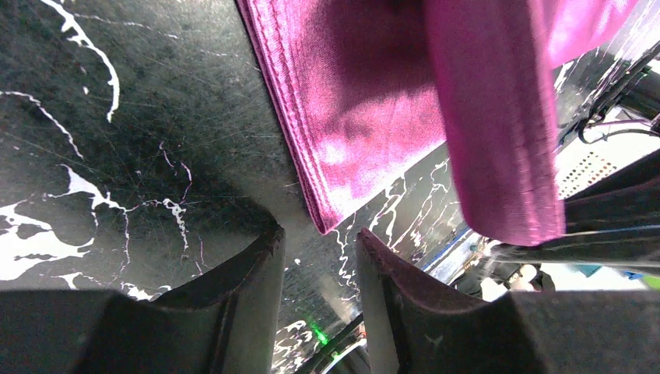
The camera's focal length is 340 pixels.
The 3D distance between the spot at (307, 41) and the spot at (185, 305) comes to 7 centimetres.
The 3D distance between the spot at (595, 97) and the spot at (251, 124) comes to 54 centimetres.
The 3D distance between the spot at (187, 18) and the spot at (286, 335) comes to 24 centimetres.
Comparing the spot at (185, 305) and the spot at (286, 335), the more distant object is the spot at (286, 335).
